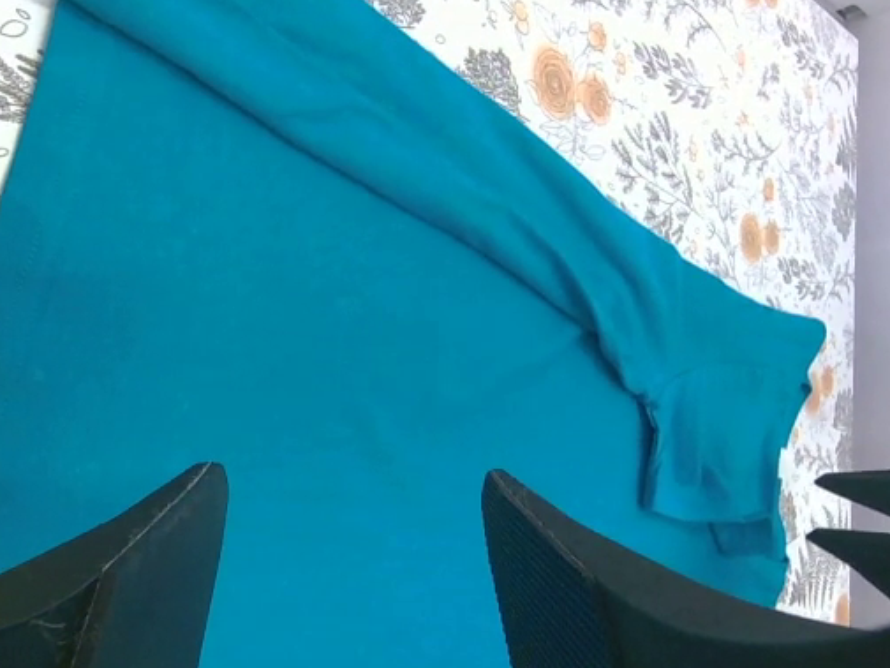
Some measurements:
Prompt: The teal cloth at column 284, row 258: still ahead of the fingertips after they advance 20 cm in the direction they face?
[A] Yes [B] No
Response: B

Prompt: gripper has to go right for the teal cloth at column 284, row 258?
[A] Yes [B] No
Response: B

